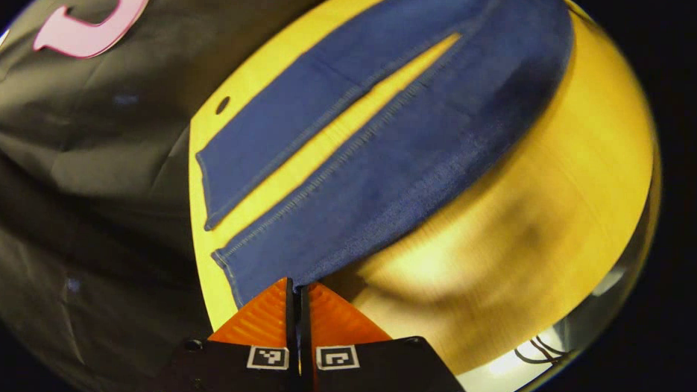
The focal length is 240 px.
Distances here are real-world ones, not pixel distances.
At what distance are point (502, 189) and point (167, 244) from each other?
81.0cm

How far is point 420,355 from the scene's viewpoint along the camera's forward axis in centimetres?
6.2

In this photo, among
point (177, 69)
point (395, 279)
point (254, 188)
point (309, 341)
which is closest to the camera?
point (309, 341)

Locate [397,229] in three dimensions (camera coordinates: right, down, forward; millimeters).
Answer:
(39, 30, 184)

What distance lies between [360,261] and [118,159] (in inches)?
29.75

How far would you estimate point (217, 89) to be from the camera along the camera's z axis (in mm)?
541

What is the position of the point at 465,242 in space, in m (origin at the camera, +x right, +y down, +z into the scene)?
(0.090, 0.039, 0.162)

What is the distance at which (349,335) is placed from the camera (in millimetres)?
82

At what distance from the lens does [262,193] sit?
28.5 cm

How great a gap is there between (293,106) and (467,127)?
0.771 feet

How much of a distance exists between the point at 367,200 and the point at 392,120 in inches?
3.67

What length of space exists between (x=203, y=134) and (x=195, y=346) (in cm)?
54.2

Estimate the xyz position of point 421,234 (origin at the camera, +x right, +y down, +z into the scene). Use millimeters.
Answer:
(58, 34, 181)

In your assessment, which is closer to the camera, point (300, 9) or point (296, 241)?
point (296, 241)

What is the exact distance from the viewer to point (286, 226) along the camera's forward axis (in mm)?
245

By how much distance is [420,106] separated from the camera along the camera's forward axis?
21.1 cm

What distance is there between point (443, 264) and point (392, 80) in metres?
0.225

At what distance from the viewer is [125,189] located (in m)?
0.527

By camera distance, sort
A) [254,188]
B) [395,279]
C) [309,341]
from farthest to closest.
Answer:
[254,188] > [395,279] > [309,341]

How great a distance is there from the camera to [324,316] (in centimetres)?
9.8

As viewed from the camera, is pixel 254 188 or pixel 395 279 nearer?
pixel 395 279

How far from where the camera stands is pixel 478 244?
0.513 ft

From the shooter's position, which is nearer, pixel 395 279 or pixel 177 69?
pixel 395 279
